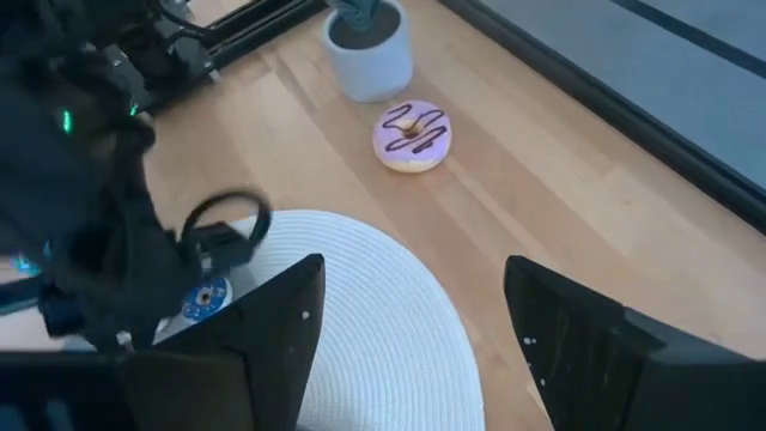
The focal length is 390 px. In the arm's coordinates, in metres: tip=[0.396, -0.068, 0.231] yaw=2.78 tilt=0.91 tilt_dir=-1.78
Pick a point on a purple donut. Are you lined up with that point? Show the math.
Purple donut: pixel (413, 134)
Going straight down, the gripper lands at: (454, 387)
Error right in the image ≈ -0.018 m
Error up in the image ≈ 0.235 m
Image right, in the arm's axes = (cos(yaw), sin(yaw)) = (cos(2.78), sin(2.78)) = (-0.935, 0.354)
Image up, in the arm's axes = (-sin(yaw), cos(yaw)) = (-0.354, -0.935)
Move = error right × image right + error up × image up = -0.018 × (-0.935, 0.354) + 0.235 × (-0.354, -0.935) = (-0.066, -0.226) m
New position = tip + move = (0.396, -0.068) + (-0.066, -0.226) = (0.330, -0.294) m
Length of the move = √((-0.066)² + (-0.226)²) = 0.235 m
Lined up (within 0.02 m)? 0.235 ≥ 0.02, so no
